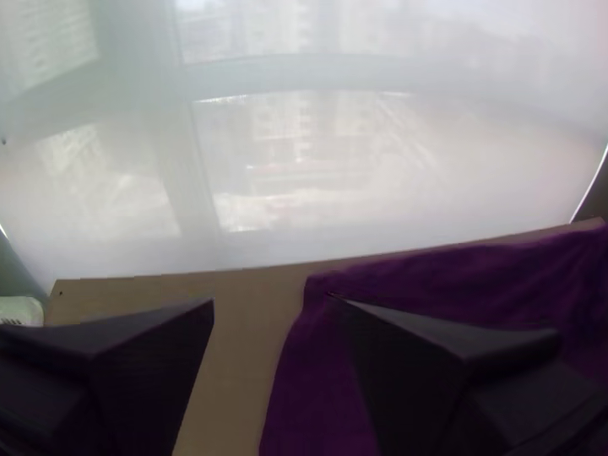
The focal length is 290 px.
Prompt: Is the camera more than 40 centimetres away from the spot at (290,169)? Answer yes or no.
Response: yes

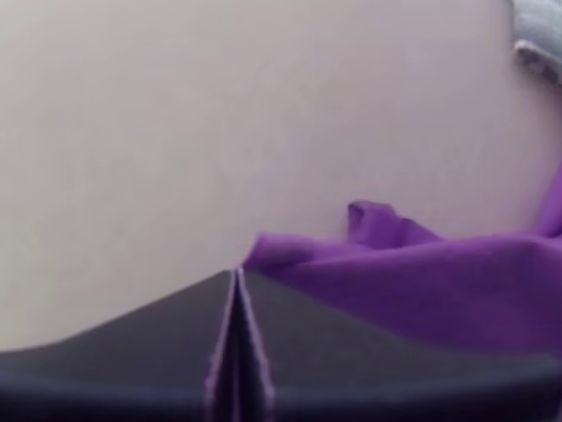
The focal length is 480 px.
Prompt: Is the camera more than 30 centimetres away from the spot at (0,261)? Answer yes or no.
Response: no

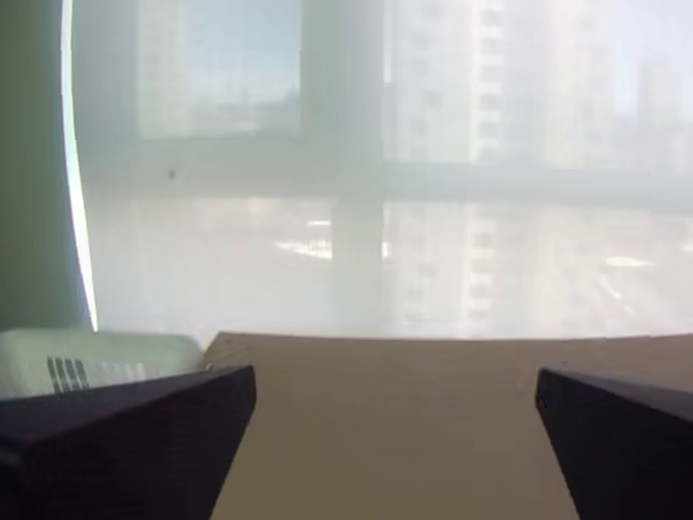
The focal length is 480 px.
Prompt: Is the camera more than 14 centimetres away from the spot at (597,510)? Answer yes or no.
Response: no

